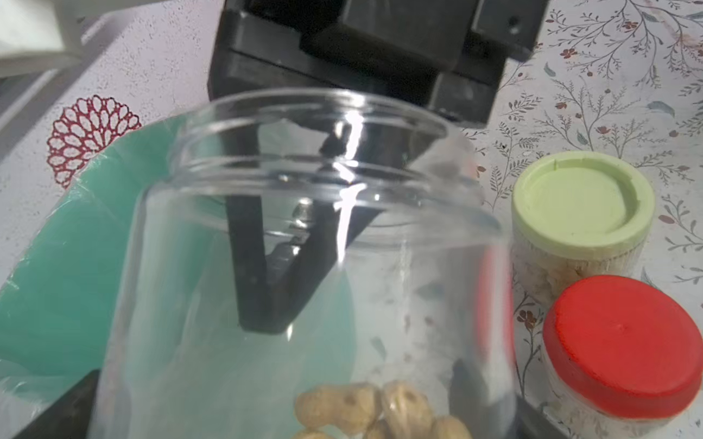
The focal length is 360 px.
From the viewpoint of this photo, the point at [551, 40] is 54.9 centimeters away.
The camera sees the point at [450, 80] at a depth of 8.0 centimeters.
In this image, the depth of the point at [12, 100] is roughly 40.0 centimeters.
